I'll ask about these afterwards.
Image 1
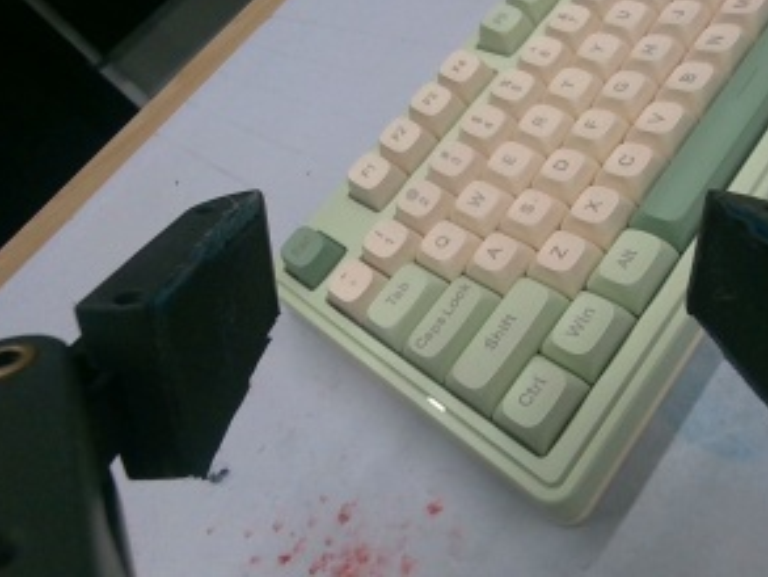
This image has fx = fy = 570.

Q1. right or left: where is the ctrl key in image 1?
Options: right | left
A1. right

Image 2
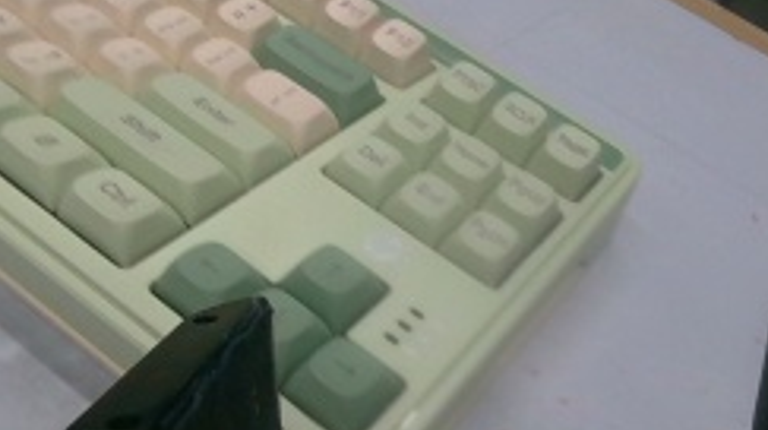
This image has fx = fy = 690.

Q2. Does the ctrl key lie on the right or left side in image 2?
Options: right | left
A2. left

